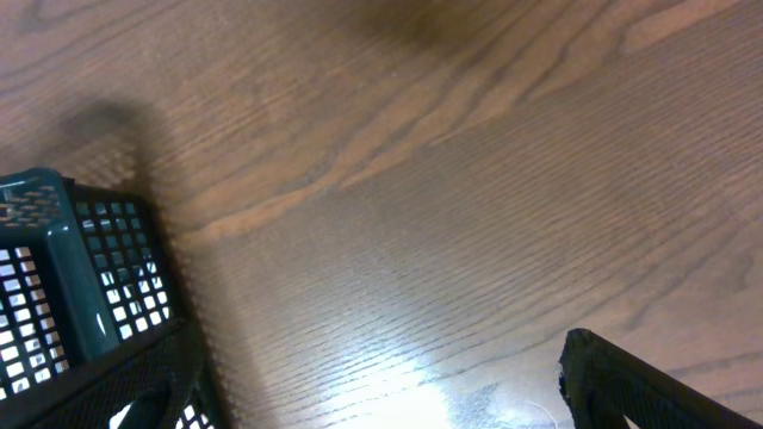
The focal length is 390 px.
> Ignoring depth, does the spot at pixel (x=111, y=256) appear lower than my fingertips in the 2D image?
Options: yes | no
no
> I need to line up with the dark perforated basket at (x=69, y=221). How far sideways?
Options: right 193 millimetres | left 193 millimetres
left 193 millimetres
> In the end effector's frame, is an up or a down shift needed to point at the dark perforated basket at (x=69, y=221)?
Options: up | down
down
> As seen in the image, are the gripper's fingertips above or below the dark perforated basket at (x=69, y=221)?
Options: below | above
below
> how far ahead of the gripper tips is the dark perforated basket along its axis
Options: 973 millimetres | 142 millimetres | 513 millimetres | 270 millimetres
142 millimetres
